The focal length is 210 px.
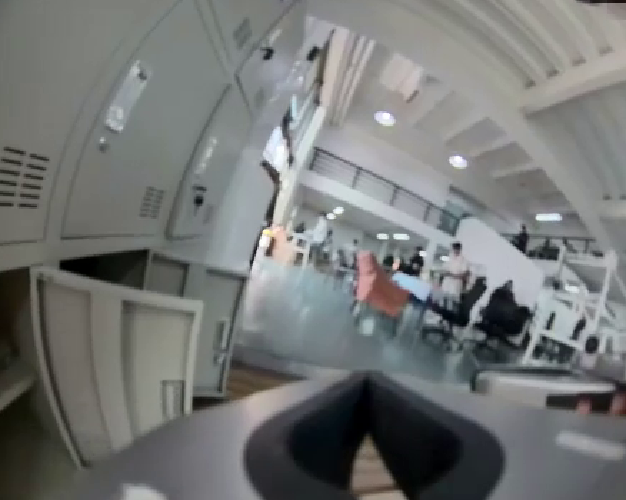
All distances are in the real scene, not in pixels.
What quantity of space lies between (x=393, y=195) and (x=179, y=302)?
616.9 cm

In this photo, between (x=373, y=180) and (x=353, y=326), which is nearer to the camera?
(x=353, y=326)

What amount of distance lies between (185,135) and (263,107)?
1.478 feet

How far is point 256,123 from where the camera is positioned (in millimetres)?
780

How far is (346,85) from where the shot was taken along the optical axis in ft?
14.223

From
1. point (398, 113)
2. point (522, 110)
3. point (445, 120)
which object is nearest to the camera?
point (522, 110)

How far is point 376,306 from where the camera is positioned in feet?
7.722

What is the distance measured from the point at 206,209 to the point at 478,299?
3339mm

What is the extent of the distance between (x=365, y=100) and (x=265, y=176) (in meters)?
5.449

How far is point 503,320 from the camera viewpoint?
8.148 ft

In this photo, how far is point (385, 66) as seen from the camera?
3552 millimetres

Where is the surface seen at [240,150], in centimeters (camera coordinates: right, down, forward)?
(-27.0, -35.7, 75.8)

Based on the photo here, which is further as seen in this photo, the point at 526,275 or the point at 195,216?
the point at 526,275

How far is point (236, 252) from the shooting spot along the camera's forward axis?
1.014 m

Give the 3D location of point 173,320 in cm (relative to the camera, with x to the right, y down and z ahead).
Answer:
(-21.1, 10.0, 29.7)

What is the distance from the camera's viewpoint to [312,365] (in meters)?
1.330

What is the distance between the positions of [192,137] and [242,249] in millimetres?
685

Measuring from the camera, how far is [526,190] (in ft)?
13.028

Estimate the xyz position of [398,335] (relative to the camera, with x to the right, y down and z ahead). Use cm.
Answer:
(102.4, 106.5, 238.5)

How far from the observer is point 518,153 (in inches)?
129.52

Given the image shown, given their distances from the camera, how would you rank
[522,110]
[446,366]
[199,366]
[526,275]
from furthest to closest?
[526,275] > [446,366] > [522,110] > [199,366]

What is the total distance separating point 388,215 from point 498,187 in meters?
3.480

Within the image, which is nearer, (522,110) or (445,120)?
(522,110)
